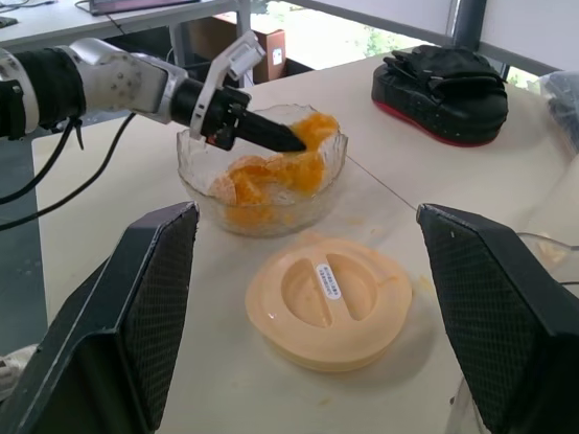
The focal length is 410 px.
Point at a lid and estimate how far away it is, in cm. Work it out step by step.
Position in the image: (327, 299)
Edges: (261, 270), (394, 336)
Size in the image = sqrt((394 - 261)^2 + (336 - 270)^2) = 148 px
True size: about 12.3 cm
Depth = focal length * true size / size in the image = 410 * 12.3 / 148 = 34.1 cm
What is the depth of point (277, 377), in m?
0.307
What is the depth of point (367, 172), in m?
0.525
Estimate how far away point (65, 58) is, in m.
0.321
